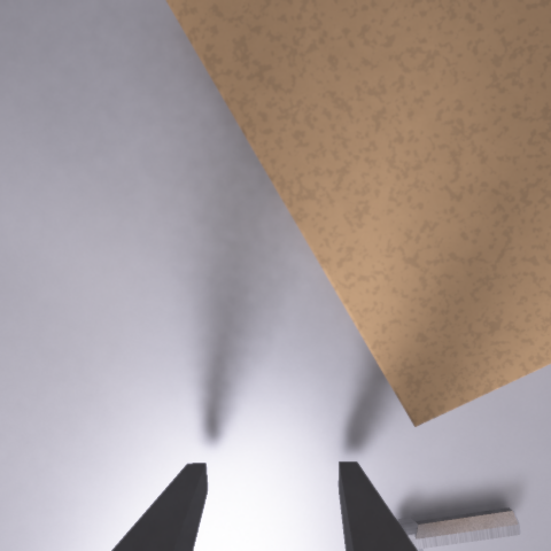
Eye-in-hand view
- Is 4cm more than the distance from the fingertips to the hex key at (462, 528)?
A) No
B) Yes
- A
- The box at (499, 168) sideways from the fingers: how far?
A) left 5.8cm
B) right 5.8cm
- B
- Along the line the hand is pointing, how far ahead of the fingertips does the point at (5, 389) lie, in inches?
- 0.4in
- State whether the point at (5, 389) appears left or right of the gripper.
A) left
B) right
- A
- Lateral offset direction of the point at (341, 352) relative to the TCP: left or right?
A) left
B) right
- B
